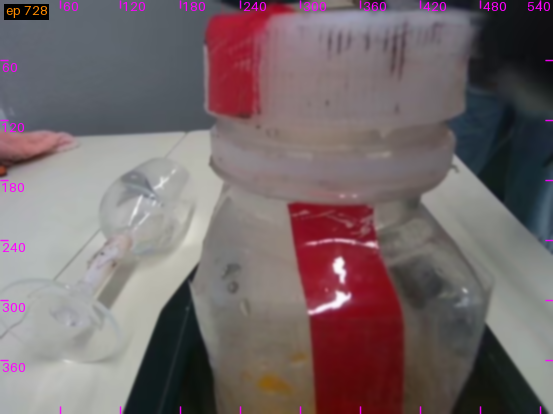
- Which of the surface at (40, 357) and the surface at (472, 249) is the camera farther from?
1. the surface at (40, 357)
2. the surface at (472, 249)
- 2.
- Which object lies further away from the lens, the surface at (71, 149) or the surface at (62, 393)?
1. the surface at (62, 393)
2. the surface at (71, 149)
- 2.
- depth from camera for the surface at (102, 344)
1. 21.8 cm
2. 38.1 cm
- 1.
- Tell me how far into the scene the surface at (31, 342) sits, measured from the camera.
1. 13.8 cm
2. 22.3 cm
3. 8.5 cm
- 2.
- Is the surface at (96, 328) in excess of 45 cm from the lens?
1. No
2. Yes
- 1.
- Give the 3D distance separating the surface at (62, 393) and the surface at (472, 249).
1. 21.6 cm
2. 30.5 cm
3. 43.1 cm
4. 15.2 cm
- 2.
